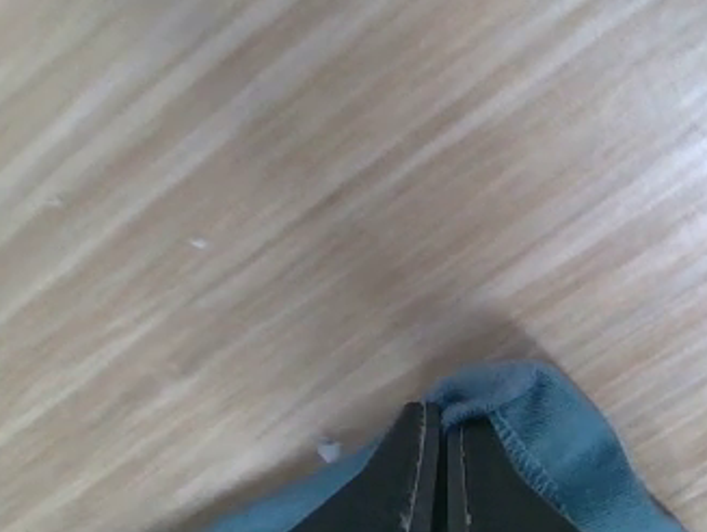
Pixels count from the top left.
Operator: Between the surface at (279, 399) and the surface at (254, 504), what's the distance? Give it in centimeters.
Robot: 2.4 cm
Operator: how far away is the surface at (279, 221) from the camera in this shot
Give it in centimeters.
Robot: 15.1 cm
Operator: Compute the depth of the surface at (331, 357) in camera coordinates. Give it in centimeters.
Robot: 15.7 cm
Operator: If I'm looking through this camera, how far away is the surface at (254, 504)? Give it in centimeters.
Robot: 16.7 cm
